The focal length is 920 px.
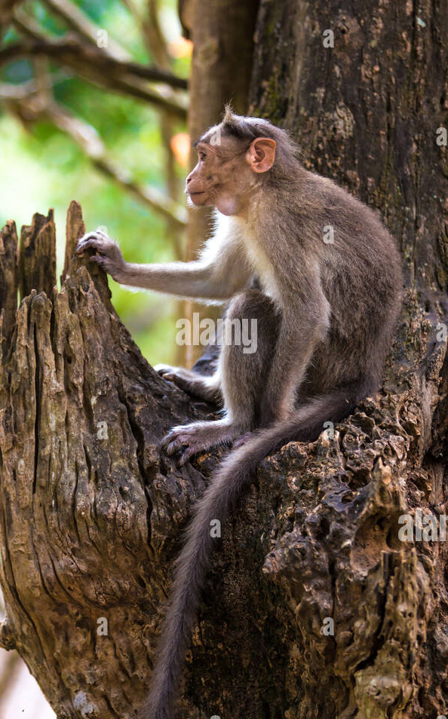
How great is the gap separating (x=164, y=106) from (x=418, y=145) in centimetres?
389

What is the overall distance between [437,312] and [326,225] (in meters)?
0.69

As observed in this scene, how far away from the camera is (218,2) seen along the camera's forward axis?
256 inches

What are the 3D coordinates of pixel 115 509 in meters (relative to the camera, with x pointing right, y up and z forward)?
(-0.42, -0.58, 3.57)

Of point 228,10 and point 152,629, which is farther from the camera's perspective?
point 228,10

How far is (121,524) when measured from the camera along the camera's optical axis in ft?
11.7

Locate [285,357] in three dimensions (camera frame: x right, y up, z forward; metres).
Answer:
(0.29, 0.01, 4.39)

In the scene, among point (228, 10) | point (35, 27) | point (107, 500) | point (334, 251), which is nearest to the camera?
point (107, 500)

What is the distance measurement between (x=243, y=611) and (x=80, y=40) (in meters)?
6.45

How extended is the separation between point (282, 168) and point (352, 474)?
1.92 meters

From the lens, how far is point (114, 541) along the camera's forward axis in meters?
3.60

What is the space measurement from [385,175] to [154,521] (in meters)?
2.34

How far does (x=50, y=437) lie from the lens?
3.76 m

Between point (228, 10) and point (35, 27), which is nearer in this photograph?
point (228, 10)

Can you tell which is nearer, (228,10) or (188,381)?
(188,381)

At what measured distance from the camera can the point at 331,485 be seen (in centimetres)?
335

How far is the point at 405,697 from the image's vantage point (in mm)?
2994

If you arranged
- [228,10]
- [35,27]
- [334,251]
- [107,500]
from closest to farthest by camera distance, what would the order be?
[107,500] < [334,251] < [228,10] < [35,27]

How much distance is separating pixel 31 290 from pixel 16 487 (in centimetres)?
90

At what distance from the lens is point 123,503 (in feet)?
11.8

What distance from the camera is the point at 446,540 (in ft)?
11.0

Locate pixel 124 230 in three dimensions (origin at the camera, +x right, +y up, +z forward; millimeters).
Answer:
(-1281, 1657, 11804)

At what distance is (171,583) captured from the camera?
3.71m
